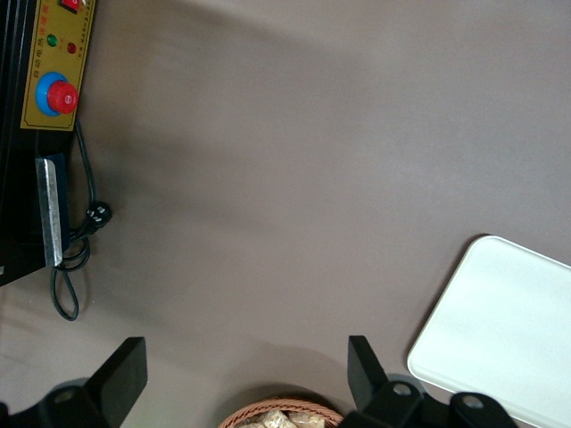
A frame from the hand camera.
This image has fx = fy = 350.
The z-distance from the camera to the surface at (211, 412) is 58.5cm.
The z-distance from the camera to the surface at (476, 28) is 44.9cm.
The z-distance from the camera to the surface at (528, 179) is 48.2cm.
The z-distance from the camera to the surface at (554, 83) is 45.8cm.
The z-distance from the camera to the surface at (150, 315) is 55.7cm.
